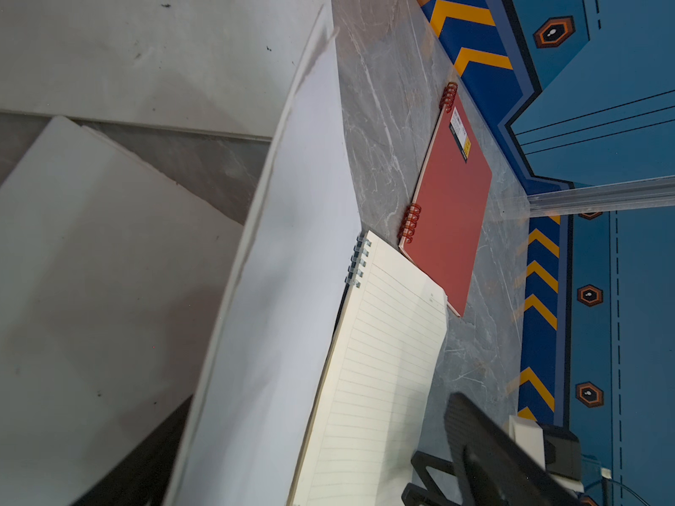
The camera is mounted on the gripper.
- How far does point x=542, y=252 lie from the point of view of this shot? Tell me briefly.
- Point x=542, y=252 appears at a camera distance of 73.2 centimetres.
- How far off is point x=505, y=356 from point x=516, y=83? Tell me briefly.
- Going straight from point x=516, y=83 to point x=505, y=356 covers 46.3 centimetres.
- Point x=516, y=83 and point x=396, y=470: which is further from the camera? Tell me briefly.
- Looking at point x=516, y=83 and point x=396, y=470, the one further back is point x=516, y=83.
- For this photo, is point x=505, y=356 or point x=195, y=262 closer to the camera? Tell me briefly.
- Between point x=195, y=262 and point x=505, y=356, the nearer to the camera turns out to be point x=195, y=262.
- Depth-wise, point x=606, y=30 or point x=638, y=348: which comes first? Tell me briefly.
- Between point x=606, y=30 and point x=638, y=348, the one more in the foreground is point x=606, y=30.
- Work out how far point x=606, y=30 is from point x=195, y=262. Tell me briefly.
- Point x=606, y=30 and point x=195, y=262 are 56.0 centimetres apart.
